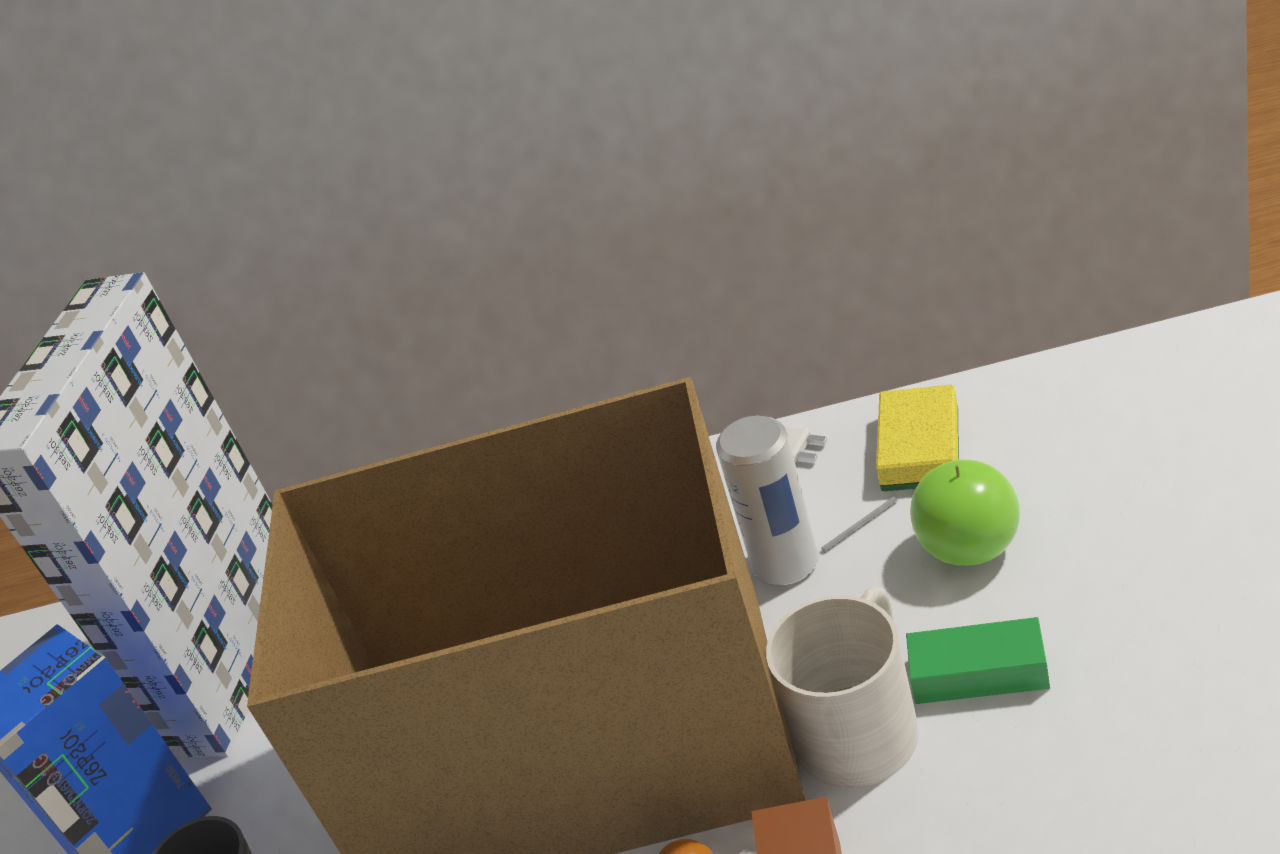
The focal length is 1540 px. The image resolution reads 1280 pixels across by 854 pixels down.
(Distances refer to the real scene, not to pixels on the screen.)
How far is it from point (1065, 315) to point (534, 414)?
1.937 feet

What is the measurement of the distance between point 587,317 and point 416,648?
55.0 centimetres

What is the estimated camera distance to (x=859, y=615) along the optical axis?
1034 mm

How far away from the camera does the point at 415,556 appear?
111.5 cm

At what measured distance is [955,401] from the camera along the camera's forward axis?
1.265 m

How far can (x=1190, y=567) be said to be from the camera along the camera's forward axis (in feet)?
3.599

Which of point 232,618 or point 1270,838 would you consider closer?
point 1270,838

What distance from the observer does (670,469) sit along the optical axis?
1.091 metres

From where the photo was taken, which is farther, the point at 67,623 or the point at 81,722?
the point at 67,623

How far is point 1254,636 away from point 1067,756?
15.8 cm

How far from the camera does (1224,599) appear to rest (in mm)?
1068

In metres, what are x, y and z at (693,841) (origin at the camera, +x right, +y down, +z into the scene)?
(0.034, 0.264, 0.982)

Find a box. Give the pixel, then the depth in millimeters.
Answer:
(977,660), 1047 millimeters

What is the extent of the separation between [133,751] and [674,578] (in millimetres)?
407

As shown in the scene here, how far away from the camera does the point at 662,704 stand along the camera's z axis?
95.0 centimetres

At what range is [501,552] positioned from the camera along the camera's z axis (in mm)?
1122

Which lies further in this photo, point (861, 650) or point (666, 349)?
point (666, 349)

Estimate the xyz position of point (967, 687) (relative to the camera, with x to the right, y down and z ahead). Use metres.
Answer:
(0.223, 0.178, 1.051)
